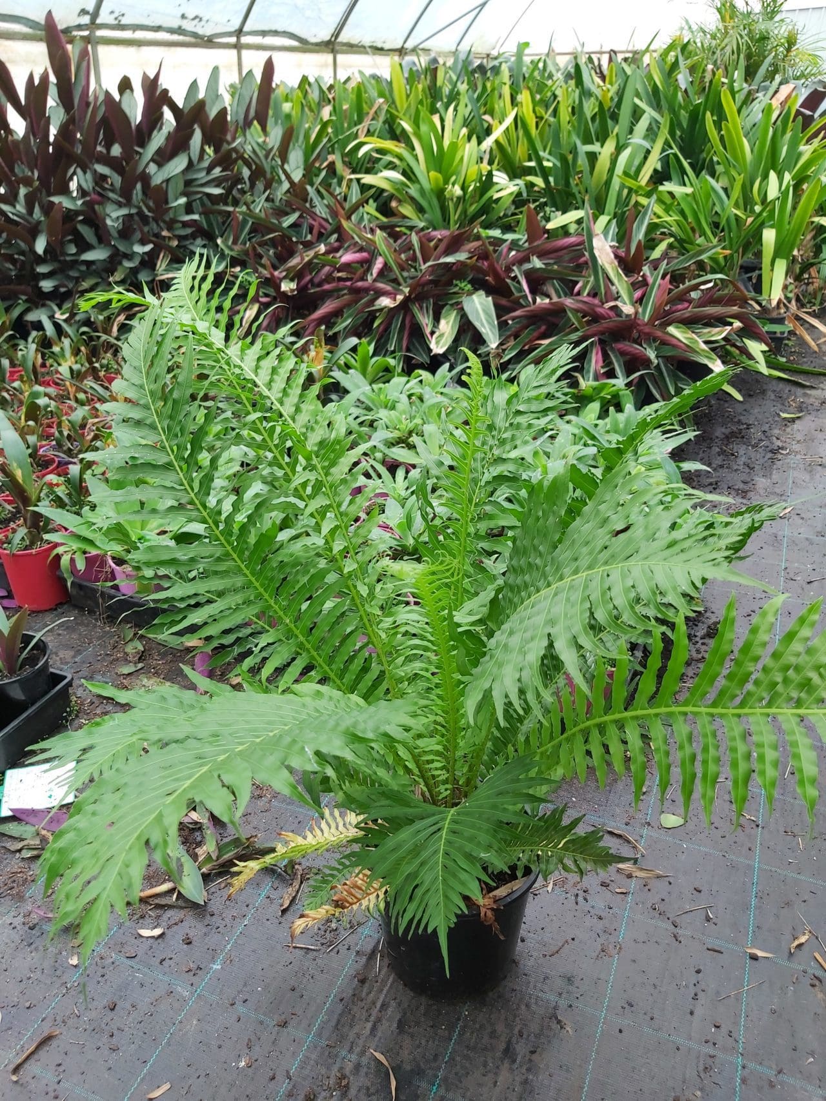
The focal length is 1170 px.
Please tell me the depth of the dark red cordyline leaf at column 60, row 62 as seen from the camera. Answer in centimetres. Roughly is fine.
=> 330 centimetres
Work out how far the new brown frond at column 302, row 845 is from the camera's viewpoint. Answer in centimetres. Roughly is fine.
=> 145 centimetres
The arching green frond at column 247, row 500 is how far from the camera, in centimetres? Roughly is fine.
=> 143 centimetres
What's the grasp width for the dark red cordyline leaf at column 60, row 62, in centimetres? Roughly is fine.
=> 6 centimetres
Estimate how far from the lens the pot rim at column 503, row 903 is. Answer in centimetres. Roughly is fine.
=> 140 centimetres
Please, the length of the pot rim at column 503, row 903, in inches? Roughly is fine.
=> 7 inches
